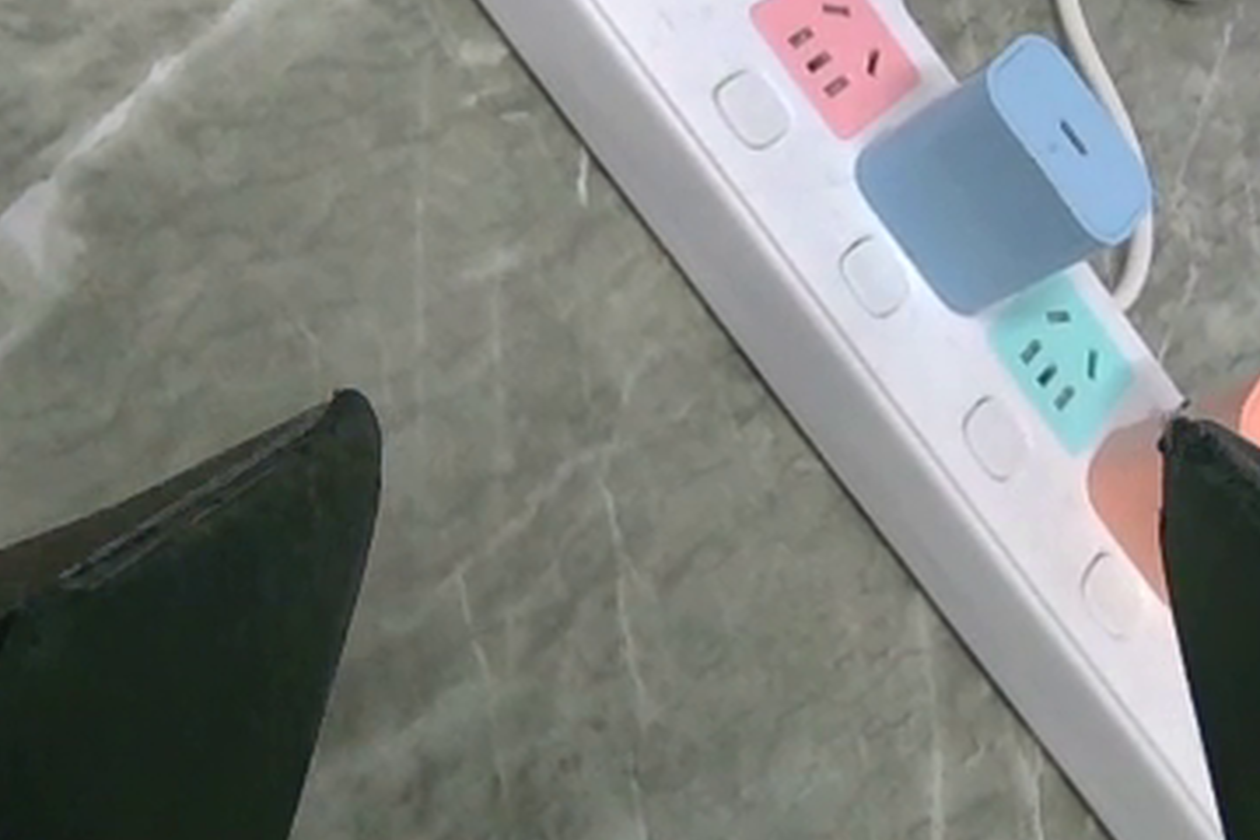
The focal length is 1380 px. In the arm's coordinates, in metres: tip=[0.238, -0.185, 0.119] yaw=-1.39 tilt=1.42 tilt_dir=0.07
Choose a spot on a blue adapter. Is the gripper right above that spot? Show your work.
Blue adapter: at (1002, 176)
Where the gripper would land: (400, 633)
Error right in the image ~ 0.080 m
Error up in the image ~ 0.086 m
Image right, in the arm's axes = (cos(yaw), sin(yaw)) = (cos(-1.39), sin(-1.39)) = (0.180, -0.984)
Image up, in the arm's axes = (-sin(yaw), cos(yaw)) = (0.984, 0.180)
Move = error right * image right + error up * image up = 0.080 * (0.180, -0.984) + 0.086 * (0.984, 0.180) = (0.099, -0.063) m
New position = tip + move = (0.238, -0.185) + (0.099, -0.063) = (0.337, -0.248) m
Length of the move = sqrt(0.099**2 + (-0.063)**2) = 0.117 m
Lined up (within 0.02 m)? 0.117 >= 0.02, so no
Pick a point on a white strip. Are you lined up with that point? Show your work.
White strip: at (757, 183)
Where the gripper would land: (400, 633)
Error right in the image ~ 0.046 m
Error up in the image ~ 0.089 m
Image right, in the arm's axes = (cos(yaw), sin(yaw)) = (cos(-1.39), sin(-1.39)) = (0.180, -0.984)
Image up, in the arm's axes = (-sin(yaw), cos(yaw)) = (0.984, 0.180)
Move = error right * image right + error up * image up = 0.046 * (0.180, -0.984) + 0.089 * (0.984, 0.180) = (0.096, -0.029) m
New position = tip + move = (0.238, -0.185) + (0.096, -0.029) = (0.334, -0.214) m
Length of the move = sqrt(0.096**2 + (-0.029)**2) = 0.100 m
Lined up (within 0.02 m)? 0.100 >= 0.02, so no
